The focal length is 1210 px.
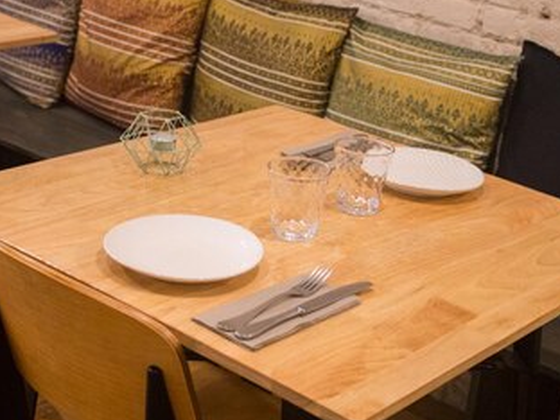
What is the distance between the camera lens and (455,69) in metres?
2.94

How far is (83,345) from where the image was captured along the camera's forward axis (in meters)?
1.64

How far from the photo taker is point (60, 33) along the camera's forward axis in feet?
12.0

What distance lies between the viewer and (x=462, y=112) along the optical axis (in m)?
2.89

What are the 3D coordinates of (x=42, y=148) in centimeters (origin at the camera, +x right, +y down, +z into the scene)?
(-65, -17, 333)

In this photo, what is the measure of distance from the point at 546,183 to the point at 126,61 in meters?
1.33

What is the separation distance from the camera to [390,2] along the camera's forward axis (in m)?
3.22

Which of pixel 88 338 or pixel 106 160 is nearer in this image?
pixel 88 338

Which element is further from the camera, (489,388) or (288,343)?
(489,388)

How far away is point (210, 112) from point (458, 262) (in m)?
1.55

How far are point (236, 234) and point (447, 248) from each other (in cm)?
36

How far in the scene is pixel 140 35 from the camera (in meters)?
3.47

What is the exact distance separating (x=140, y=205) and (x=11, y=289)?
0.38 m

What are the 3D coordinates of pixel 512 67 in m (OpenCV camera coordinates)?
(0.56, -0.34, 2.90)

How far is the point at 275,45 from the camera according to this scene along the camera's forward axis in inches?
128

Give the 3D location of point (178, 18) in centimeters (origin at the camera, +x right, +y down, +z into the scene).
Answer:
(-29, -54, 343)

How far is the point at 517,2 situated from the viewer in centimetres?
297

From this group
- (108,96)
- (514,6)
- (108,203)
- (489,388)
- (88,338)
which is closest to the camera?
(88,338)

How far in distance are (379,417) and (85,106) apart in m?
2.29

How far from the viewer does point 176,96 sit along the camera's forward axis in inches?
136

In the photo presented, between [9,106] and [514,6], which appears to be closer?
[514,6]

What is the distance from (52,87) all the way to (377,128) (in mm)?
1139

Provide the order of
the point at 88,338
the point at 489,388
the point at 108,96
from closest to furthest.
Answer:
the point at 88,338 < the point at 489,388 < the point at 108,96
